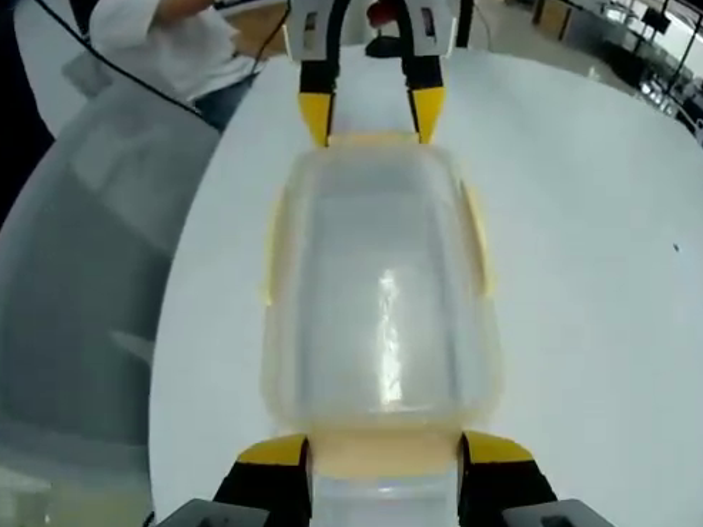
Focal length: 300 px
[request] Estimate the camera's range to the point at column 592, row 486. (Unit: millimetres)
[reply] 127 mm
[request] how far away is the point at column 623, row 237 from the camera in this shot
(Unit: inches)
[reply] 9.2 in
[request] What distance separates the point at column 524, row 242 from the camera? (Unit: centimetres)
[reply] 23.9 cm
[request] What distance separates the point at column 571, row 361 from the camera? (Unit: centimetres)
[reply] 18.3 cm
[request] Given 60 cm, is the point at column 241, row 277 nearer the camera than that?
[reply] Yes
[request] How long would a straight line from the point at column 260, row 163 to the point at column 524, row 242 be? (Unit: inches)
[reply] 11.2 in
